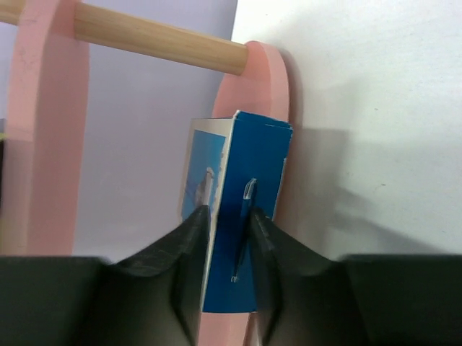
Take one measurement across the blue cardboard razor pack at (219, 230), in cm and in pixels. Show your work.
Actual span ≈ 10.7 cm
Edge pixels: (203, 310), (245, 112)
Span in pixels = √((245 - 203)² + (310 - 112)²) = 202 px
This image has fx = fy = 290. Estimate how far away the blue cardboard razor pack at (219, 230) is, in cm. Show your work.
Depth = focal length · actual span / span in pixels = 290 · 10.7 / 202 = 15.4 cm
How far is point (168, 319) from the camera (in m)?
0.068
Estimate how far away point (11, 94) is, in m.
0.164
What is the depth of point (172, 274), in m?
0.071
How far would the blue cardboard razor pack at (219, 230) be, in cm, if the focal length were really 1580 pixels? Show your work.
Depth = focal length · actual span / span in pixels = 1580 · 10.7 / 202 = 83.7 cm
